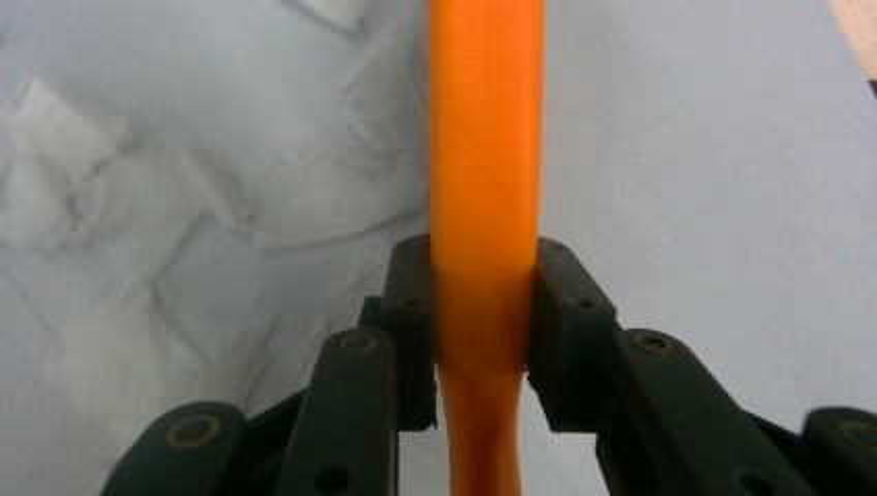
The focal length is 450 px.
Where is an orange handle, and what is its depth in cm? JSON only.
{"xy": [485, 32], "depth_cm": 7.8}
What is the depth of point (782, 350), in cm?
17.7
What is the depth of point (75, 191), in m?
0.130
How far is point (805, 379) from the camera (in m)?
0.179
